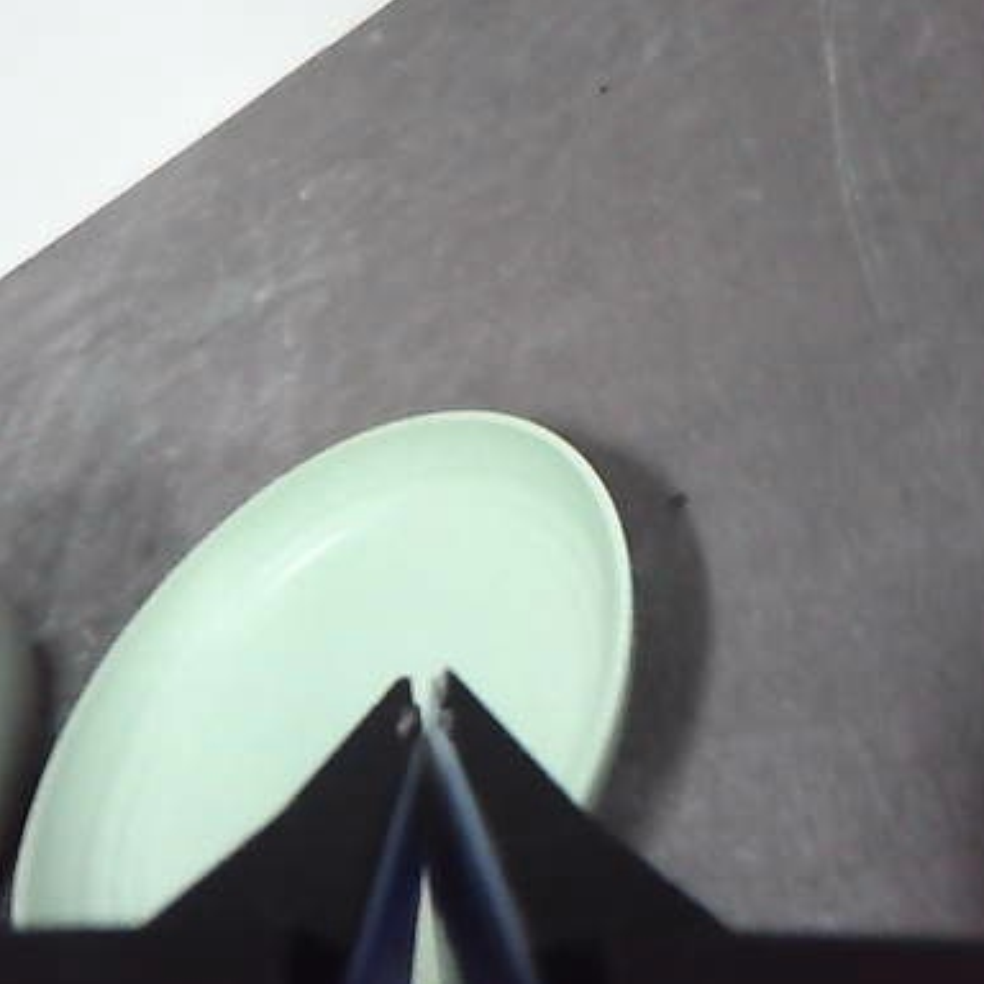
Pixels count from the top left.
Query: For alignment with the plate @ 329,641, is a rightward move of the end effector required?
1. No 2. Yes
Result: 1. No
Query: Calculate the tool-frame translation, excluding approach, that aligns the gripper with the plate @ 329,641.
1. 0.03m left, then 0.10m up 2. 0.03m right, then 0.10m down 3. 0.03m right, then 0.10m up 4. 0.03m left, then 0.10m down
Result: 4. 0.03m left, then 0.10m down
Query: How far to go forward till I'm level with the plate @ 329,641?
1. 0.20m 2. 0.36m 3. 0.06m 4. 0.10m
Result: 1. 0.20m
